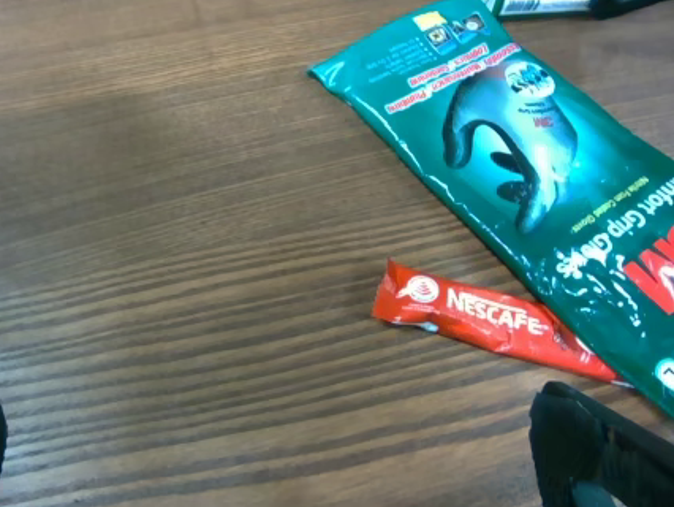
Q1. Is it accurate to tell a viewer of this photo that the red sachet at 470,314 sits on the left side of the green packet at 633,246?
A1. Yes

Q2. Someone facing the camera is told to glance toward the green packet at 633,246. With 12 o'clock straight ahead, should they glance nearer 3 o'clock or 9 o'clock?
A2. 9 o'clock

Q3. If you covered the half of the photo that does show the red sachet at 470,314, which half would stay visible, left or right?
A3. Left

